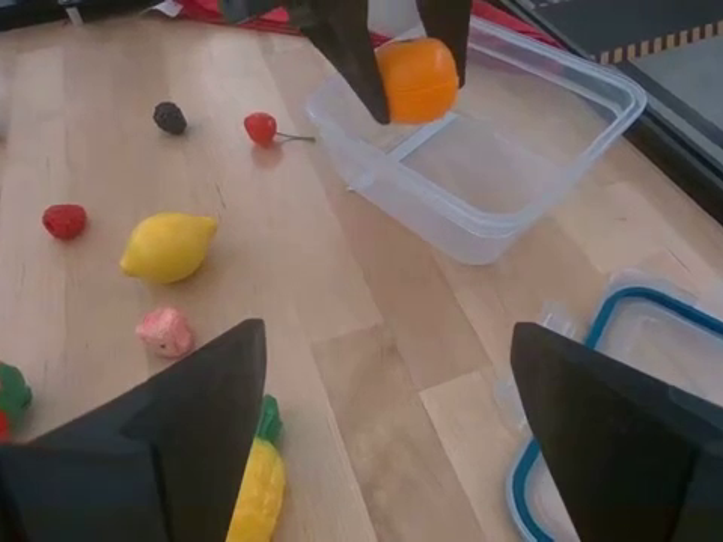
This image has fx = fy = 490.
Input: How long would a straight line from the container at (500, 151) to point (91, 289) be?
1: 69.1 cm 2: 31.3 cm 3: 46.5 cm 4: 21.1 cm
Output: 2
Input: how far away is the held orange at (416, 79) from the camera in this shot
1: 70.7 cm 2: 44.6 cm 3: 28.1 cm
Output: 3
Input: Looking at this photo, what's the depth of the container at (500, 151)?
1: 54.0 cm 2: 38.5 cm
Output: 2
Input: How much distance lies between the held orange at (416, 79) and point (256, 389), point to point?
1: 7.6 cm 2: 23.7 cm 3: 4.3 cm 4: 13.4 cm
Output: 2
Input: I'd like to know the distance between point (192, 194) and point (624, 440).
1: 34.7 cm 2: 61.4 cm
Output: 1
